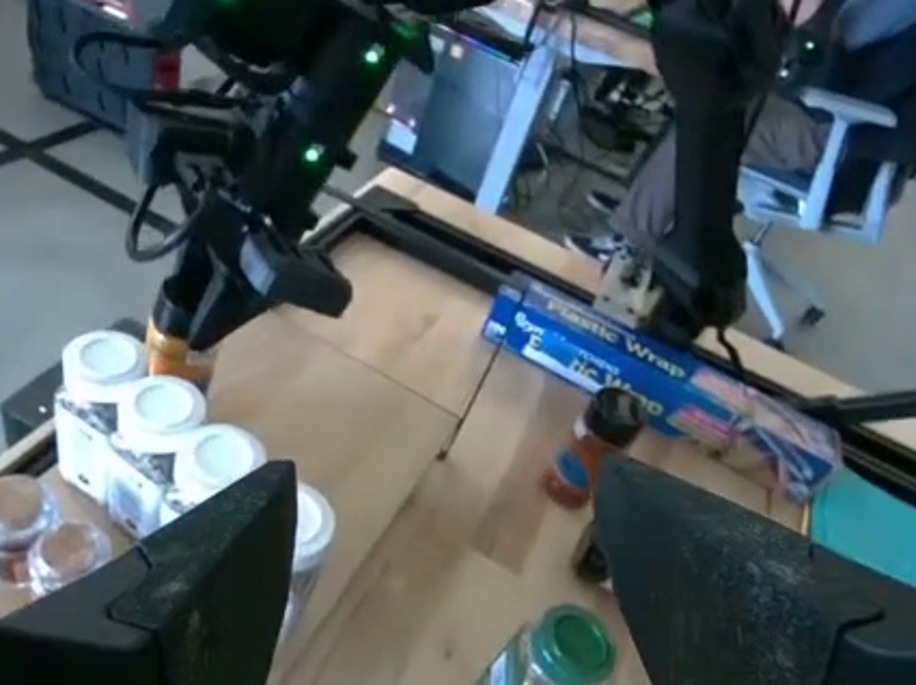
What's the left-right, up-down, front-back correction to get the jaws on the green-lidded jar near (546, 675)?
8.1 centimetres to the right, 22.7 centimetres down, 19.7 centimetres forward
what sideways move puts the gripper in line with the white-labelled jar near (220, 455)?
8.8 centimetres to the left
what sideways move puts the gripper in line with the white-topped jar near (162, 412)?
12.1 centimetres to the left
